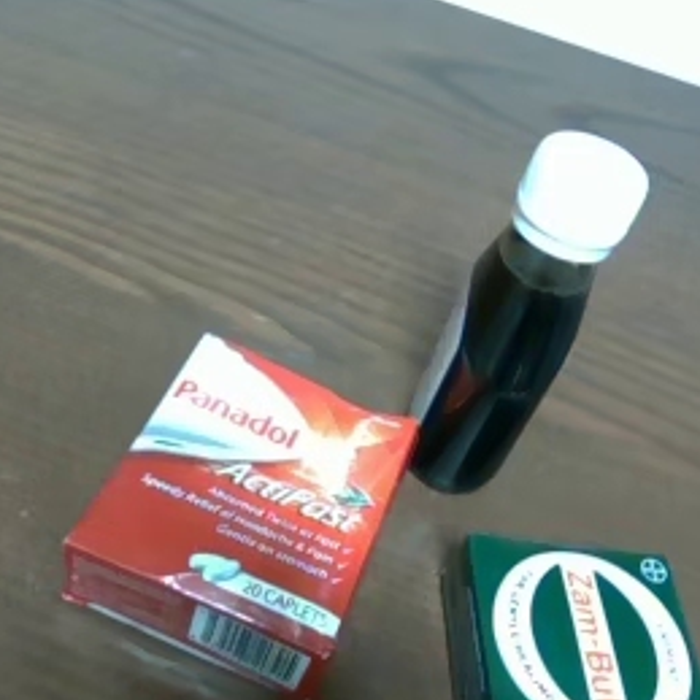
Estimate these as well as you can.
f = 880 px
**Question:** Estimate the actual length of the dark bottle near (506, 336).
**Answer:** My estimate is 4.5 inches.

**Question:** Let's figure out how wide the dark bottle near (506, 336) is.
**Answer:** About 1.3 inches across.

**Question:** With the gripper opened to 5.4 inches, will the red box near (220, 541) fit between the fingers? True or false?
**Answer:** true

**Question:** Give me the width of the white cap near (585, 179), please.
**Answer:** Roughly 1.2 inches.

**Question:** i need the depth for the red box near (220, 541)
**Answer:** Around 8.8 inches.

